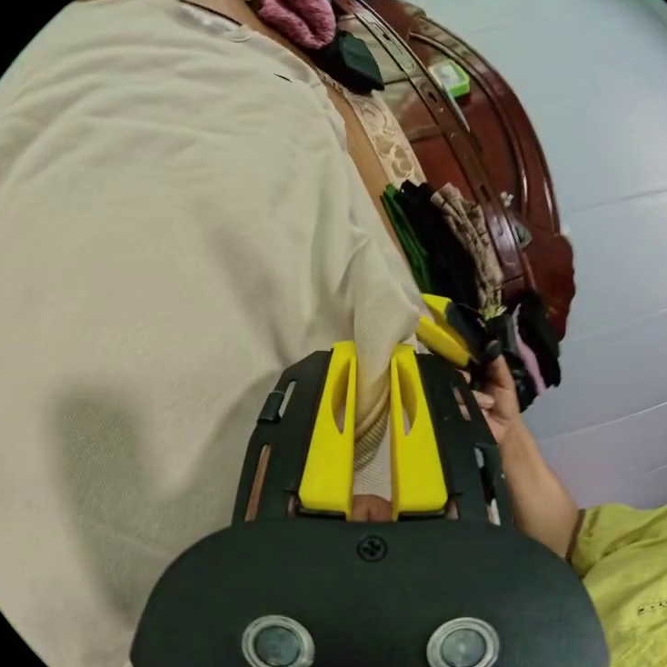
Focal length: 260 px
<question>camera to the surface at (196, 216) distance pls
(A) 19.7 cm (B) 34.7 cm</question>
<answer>A</answer>
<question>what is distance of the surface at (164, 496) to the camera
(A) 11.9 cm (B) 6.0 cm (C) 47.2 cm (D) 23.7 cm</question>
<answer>A</answer>
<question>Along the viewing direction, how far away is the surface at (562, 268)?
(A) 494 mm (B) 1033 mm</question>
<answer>B</answer>
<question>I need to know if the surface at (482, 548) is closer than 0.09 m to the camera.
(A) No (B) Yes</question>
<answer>B</answer>
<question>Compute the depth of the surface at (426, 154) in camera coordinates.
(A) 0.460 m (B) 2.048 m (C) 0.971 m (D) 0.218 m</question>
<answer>C</answer>
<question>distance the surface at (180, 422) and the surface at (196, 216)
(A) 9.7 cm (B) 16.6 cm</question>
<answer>B</answer>
